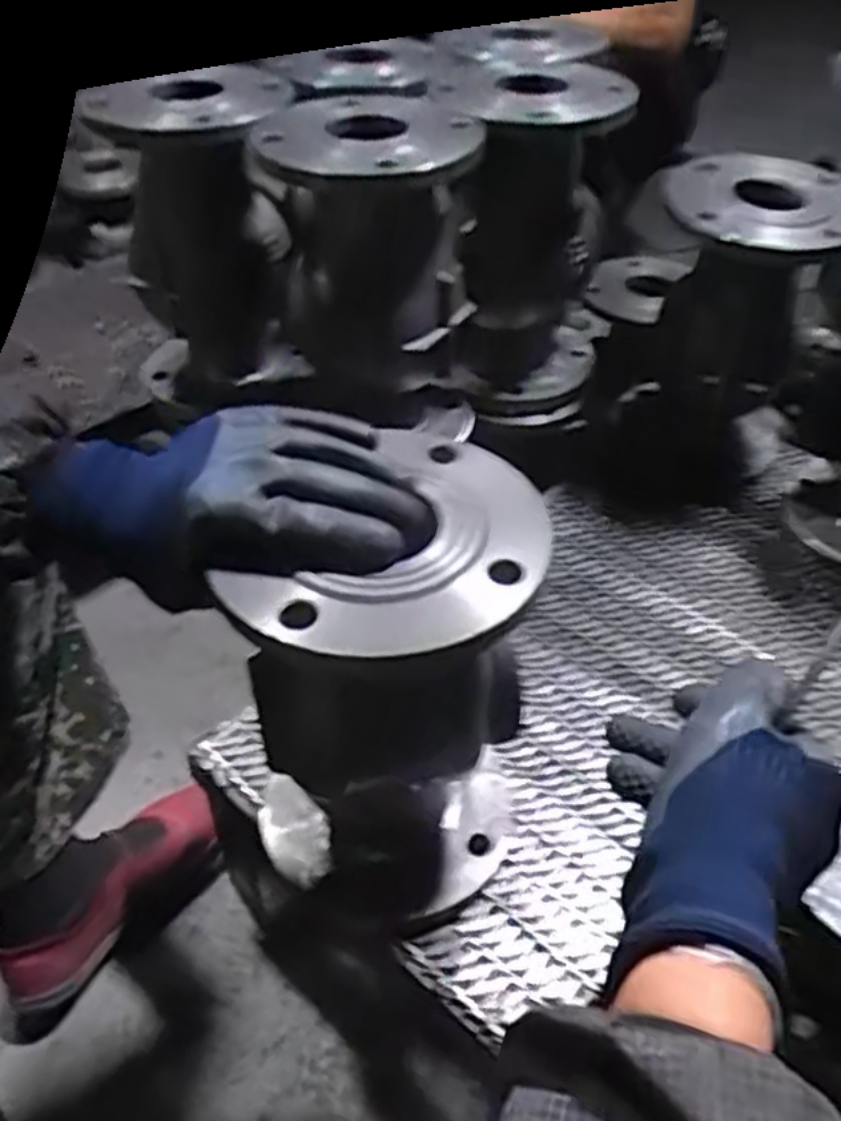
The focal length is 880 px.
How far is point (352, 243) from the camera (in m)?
0.658
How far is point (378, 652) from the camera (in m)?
0.457
